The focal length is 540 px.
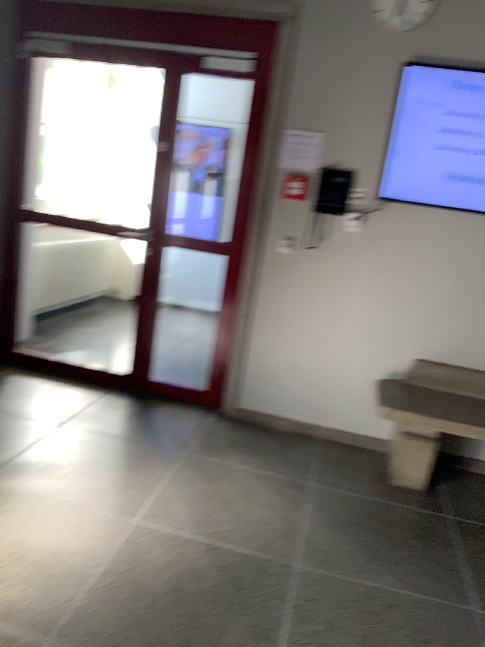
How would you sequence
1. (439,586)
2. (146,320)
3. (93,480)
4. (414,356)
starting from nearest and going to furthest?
(439,586) < (93,480) < (414,356) < (146,320)

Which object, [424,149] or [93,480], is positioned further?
[424,149]

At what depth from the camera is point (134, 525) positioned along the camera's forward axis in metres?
2.26

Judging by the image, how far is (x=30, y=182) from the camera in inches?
150

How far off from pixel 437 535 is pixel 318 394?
3.65 feet

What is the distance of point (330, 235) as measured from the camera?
3.21 meters

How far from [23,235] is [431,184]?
267cm

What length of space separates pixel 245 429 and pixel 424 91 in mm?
2194

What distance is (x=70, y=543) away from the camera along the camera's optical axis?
2.09 metres

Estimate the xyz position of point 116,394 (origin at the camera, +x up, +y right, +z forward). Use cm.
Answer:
(-49, -85, 363)

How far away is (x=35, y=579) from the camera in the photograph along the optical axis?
189cm

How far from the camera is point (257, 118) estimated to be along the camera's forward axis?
3.19m

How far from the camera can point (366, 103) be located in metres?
3.04

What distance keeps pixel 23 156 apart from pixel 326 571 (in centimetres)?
316

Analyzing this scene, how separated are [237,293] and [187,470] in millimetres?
1143

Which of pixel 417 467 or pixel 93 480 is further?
pixel 417 467

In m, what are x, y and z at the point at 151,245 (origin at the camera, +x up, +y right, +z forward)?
(0.49, -0.59, 3.47)

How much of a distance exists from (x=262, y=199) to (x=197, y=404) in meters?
1.41

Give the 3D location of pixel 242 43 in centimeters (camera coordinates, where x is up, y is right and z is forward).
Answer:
(161, -1, 314)

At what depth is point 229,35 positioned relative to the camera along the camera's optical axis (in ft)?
10.3

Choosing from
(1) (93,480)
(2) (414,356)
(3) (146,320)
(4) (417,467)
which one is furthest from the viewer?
(3) (146,320)

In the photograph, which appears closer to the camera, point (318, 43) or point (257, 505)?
point (257, 505)

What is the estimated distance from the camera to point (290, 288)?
3.32 metres
